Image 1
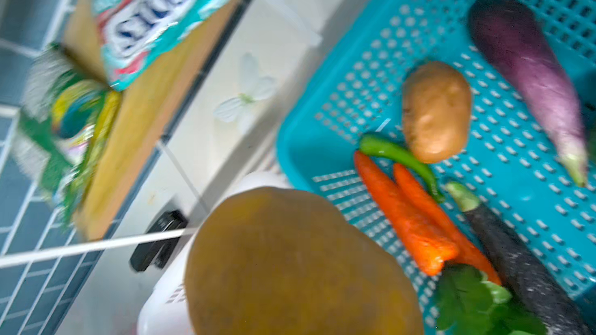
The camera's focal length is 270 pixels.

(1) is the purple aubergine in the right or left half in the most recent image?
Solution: Right
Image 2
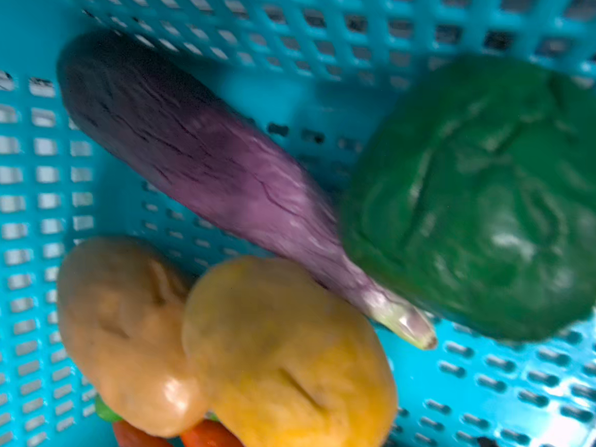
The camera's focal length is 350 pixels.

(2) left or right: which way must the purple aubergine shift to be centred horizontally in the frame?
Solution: Right
